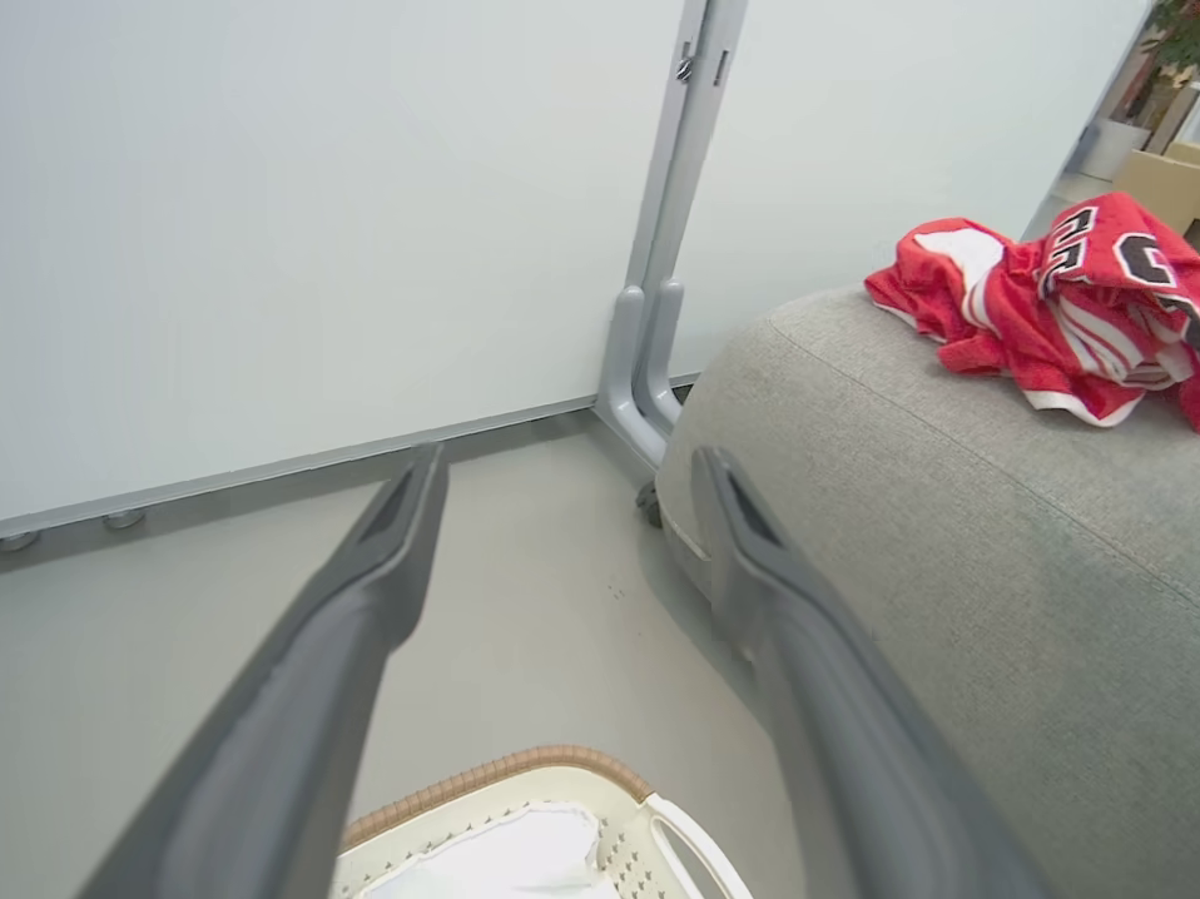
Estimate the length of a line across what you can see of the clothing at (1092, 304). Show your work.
True size ~ 14.1 cm
Edge pixels: (1075, 415), (1110, 193)
Apparent size = sqrt((1110 - 1075)**2 + (415 - 193)**2) = 225 px
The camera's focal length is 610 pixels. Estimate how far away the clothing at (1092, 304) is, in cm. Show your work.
Distance from the camera = focal length * true size / apparent size = 610 * 14.1 / 225 = 38.2 cm
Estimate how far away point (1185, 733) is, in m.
0.29
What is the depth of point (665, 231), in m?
0.73
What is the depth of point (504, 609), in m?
0.62
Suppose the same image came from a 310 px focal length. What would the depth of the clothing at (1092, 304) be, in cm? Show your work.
Distance from the camera = focal length * true size / apparent size = 310 * 14.1 / 225 = 19.4 cm
